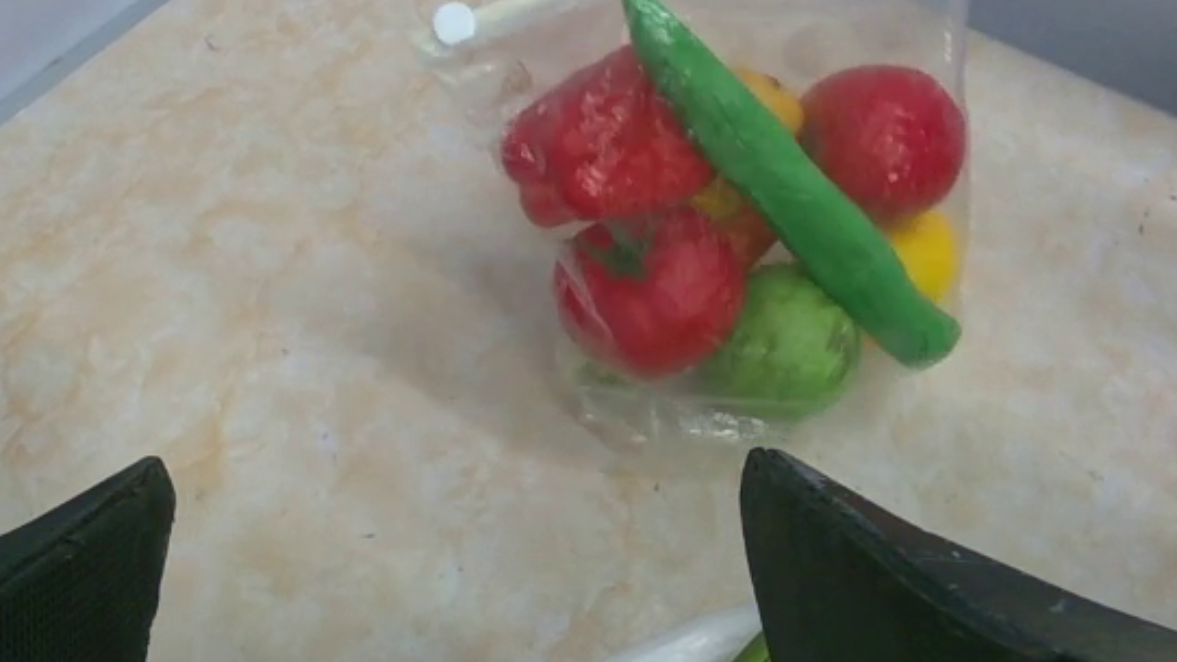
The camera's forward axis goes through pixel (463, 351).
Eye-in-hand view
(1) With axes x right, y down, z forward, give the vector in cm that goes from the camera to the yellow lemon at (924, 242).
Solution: (19.1, -4.5, 38.6)
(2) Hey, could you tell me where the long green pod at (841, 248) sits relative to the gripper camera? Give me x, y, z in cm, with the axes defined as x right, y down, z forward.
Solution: (14.5, -4.0, 35.8)
